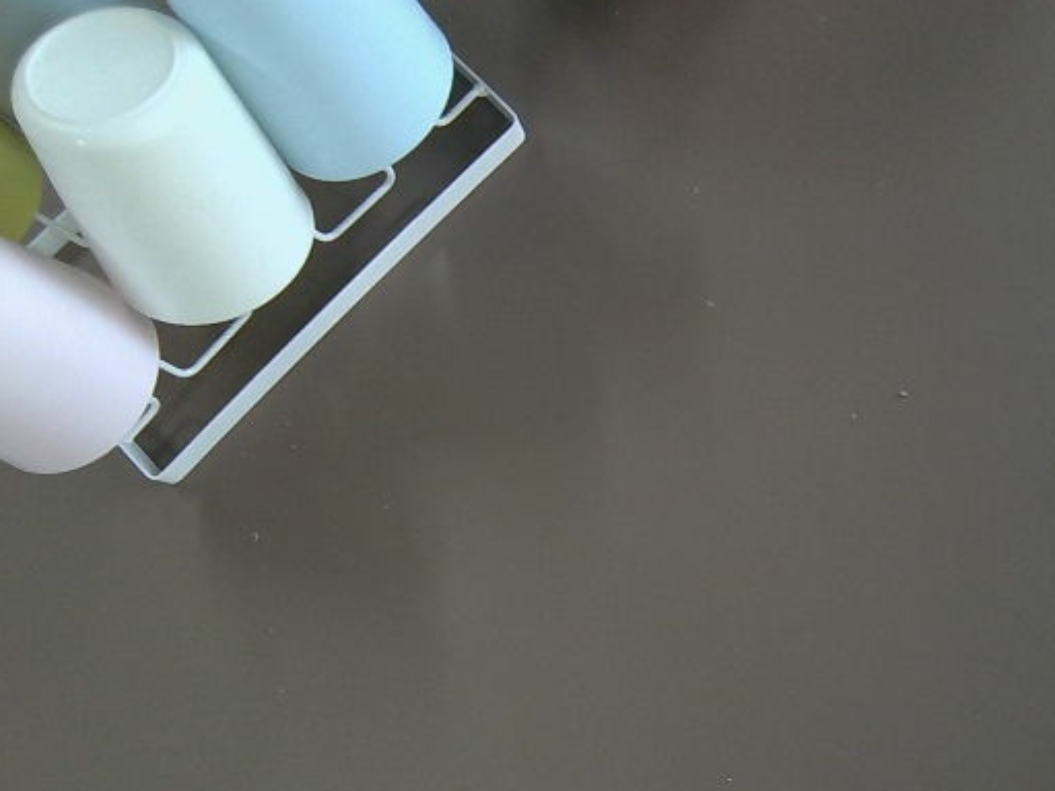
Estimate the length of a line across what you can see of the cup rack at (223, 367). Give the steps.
Physical span ≈ 22.6 cm
Opposite edges: (120, 448), (486, 86)
Apparent span = sqrt((486 - 120)^2 + (448 - 86)^2) = 515 px
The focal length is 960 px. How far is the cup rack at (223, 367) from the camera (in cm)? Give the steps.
Depth = focal length * physical span / apparent span = 960 * 22.6 / 515 = 42.1 cm
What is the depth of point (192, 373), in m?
0.412
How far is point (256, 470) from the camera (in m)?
0.425
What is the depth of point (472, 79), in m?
0.426
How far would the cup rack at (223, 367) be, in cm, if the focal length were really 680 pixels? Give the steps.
Depth = focal length * physical span / apparent span = 680 * 22.6 / 515 = 29.8 cm
